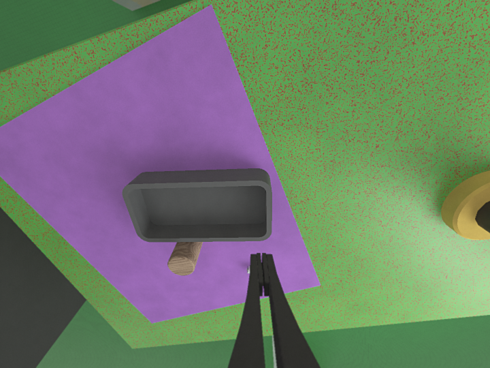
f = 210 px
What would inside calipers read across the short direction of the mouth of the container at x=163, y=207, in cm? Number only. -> 7.3
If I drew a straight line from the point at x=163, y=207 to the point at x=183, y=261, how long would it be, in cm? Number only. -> 7.5
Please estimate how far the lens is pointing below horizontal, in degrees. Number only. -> 62
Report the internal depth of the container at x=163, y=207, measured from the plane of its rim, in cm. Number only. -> 2.7
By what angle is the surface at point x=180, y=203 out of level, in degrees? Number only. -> 0
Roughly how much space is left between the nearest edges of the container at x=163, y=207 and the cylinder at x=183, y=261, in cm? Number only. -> 0.6
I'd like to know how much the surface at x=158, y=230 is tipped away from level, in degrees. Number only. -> 90
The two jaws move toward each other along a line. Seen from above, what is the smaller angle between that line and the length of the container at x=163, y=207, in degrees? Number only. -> 3
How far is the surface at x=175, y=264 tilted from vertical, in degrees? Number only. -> 90
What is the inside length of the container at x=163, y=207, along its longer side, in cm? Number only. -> 15.9
